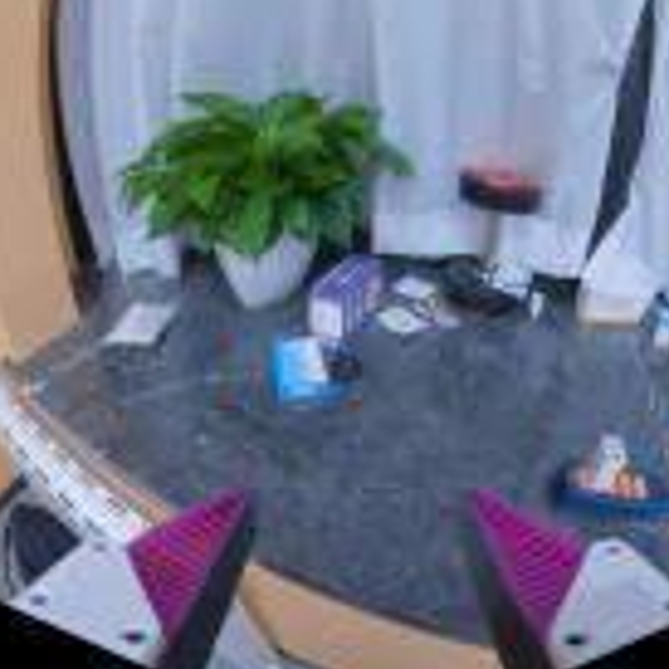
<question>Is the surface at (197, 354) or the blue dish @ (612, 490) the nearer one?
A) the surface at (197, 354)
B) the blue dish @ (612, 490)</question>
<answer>B</answer>
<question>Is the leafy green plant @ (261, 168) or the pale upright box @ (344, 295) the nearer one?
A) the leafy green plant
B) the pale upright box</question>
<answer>A</answer>
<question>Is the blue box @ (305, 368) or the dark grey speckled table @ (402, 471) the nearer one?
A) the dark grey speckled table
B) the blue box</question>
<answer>A</answer>
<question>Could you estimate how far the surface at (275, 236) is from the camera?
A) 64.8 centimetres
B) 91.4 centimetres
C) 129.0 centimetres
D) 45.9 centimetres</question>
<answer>A</answer>
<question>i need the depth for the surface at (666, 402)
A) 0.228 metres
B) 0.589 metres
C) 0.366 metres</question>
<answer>B</answer>
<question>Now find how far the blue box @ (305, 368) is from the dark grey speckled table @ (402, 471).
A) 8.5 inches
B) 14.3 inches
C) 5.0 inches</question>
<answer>A</answer>
